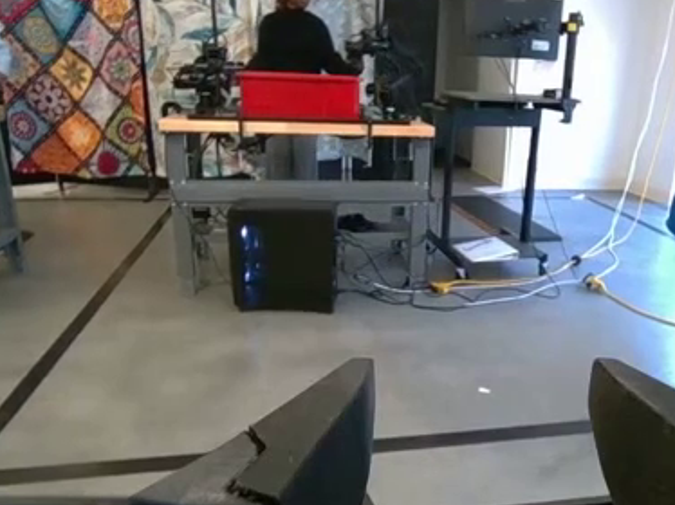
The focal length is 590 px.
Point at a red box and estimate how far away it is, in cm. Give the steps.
Position in the image: (282, 96)
Opposite edges: (241, 94), (359, 99)
Apparent span = sqrt((359 - 241)**2 + (99 - 94)**2) = 118 px
True span ~ 52.4 cm
Depth = focal length * true span / apparent span = 590 * 52.4 / 118 = 262.0 cm
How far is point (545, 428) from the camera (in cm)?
192.6
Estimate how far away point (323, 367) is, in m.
2.246
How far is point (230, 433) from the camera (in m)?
1.795
